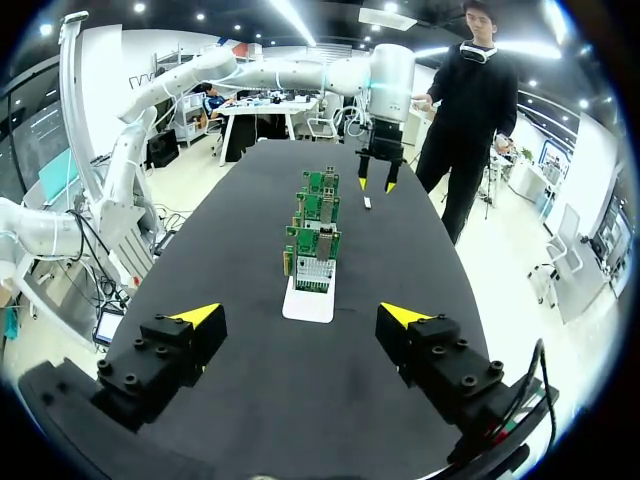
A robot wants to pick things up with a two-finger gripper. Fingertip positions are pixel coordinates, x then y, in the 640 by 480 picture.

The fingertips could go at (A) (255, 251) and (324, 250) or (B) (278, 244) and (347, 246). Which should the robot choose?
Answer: B

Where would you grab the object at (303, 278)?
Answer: [[277, 241], [348, 252]]

